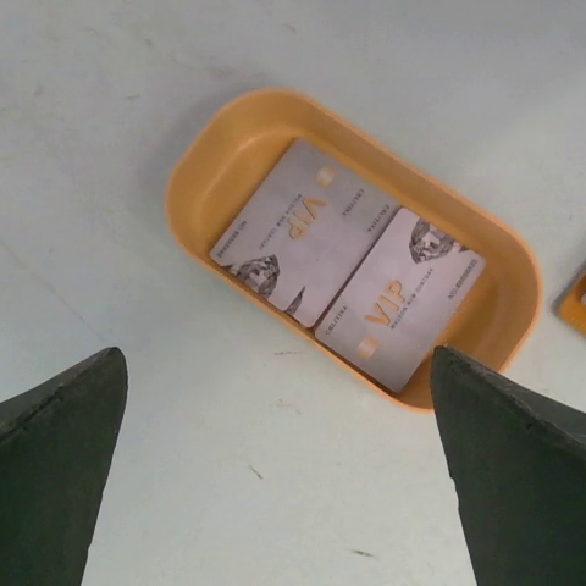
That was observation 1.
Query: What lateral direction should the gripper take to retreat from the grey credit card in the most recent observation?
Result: left
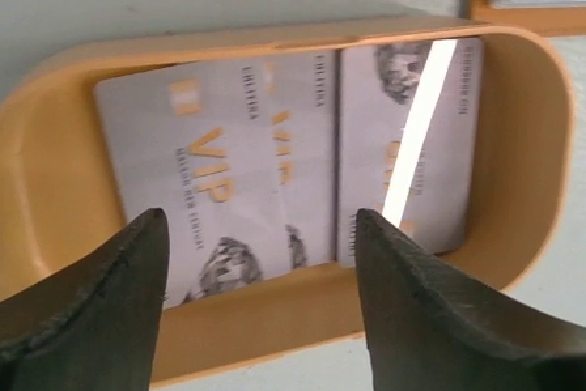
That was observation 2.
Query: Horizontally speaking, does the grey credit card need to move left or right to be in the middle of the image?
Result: right
